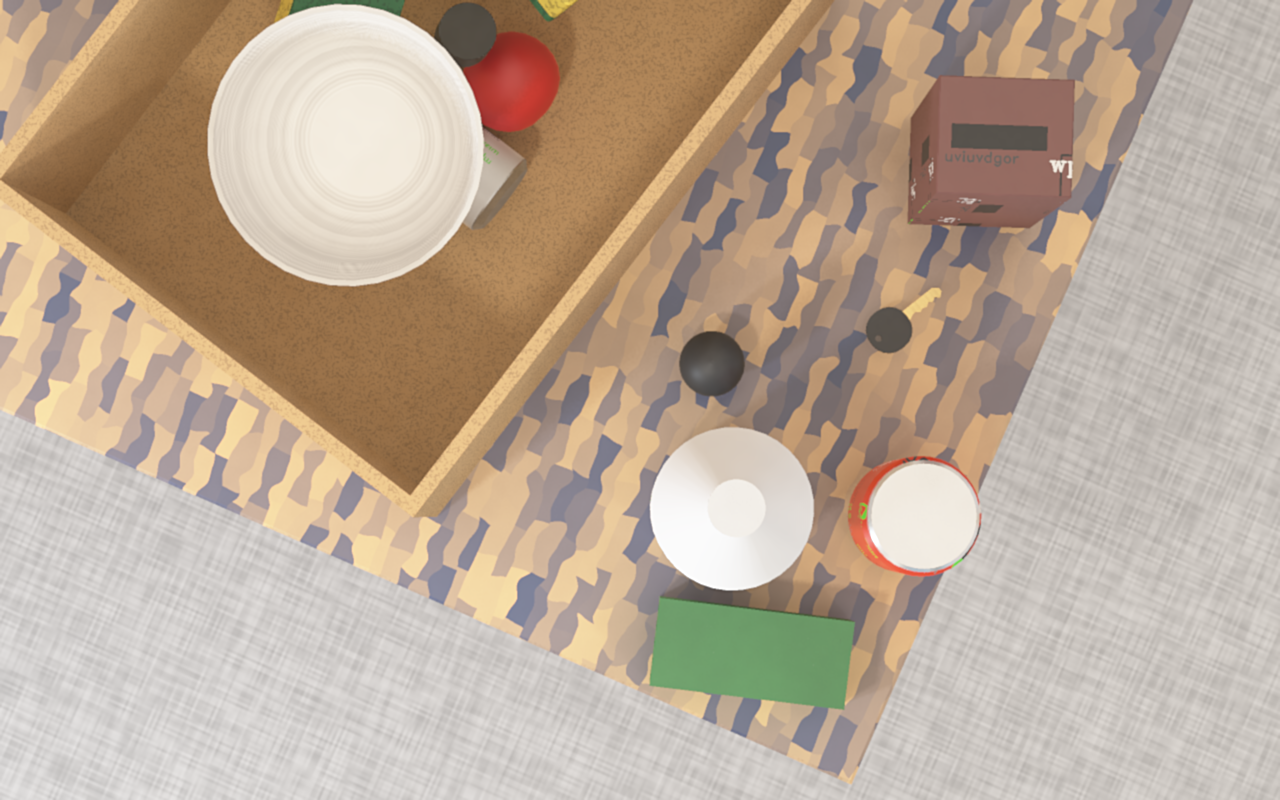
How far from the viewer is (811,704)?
6.702 ft

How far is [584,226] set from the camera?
210.0 centimetres

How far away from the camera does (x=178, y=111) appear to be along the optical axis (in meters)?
2.103

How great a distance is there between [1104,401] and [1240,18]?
0.327 meters

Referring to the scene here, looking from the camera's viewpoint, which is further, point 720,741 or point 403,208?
point 720,741

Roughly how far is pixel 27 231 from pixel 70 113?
19.3 cm

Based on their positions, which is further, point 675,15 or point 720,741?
point 720,741

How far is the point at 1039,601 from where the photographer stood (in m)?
2.757

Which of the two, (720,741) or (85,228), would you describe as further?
(720,741)

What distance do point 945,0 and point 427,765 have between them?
2.988ft

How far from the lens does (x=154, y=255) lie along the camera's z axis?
2.100 metres

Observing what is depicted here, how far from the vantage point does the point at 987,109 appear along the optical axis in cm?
189.9

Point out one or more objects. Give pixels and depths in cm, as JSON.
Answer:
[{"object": "bottle", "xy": [732, 508], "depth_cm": 178.7}, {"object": "cylinder", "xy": [466, 33], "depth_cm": 202.0}]

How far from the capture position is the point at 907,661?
9.039ft

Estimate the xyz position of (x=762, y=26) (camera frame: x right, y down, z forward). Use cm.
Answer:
(7.5, -22.8, 210.4)

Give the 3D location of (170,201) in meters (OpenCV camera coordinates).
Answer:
(-0.286, -0.121, 2.101)

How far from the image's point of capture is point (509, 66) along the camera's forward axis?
6.704 feet

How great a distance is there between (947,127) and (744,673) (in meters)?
0.360
